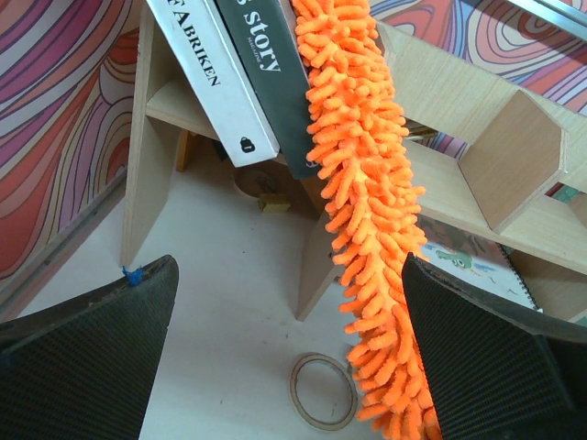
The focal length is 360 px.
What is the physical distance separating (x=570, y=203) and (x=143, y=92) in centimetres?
57.5

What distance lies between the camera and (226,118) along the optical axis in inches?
10.29

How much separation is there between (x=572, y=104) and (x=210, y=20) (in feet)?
2.489

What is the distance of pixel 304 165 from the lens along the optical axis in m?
0.294

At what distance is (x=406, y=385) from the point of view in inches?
8.47

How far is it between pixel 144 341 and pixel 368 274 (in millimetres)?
150

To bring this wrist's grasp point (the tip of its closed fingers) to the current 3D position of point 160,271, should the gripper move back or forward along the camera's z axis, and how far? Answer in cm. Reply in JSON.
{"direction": "back", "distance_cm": 2.0}

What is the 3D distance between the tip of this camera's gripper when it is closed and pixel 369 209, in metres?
0.109

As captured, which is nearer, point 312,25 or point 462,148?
point 312,25

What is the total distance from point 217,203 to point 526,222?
1.501 feet

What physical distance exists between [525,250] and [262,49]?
345 mm

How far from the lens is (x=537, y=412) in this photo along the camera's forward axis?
70 millimetres

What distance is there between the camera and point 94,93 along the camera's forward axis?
49.3cm

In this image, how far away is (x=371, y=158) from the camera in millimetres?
247

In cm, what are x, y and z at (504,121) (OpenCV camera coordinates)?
(24.5, -11.4, 41.5)

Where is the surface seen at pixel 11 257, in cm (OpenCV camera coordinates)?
(-35.1, 4.7, 44.3)

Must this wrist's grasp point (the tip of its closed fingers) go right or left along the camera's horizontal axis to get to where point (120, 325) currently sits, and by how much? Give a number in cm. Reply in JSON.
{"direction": "left", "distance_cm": 4.6}

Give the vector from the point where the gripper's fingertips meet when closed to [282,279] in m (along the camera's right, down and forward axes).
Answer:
(-0.016, 0.074, 0.410)

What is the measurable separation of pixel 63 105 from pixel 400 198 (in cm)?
42.6

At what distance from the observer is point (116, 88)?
0.540 m

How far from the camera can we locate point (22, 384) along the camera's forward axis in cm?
6.4

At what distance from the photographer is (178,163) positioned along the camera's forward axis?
0.644 metres

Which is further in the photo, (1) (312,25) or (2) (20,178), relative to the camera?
(2) (20,178)

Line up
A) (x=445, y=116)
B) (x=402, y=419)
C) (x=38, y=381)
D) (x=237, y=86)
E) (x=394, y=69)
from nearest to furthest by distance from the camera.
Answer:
(x=38, y=381) → (x=402, y=419) → (x=237, y=86) → (x=394, y=69) → (x=445, y=116)

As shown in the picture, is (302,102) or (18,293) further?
(18,293)

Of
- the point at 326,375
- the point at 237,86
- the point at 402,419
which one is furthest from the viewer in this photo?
the point at 326,375

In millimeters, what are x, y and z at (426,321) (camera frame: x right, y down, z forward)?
(45, 35, 122)
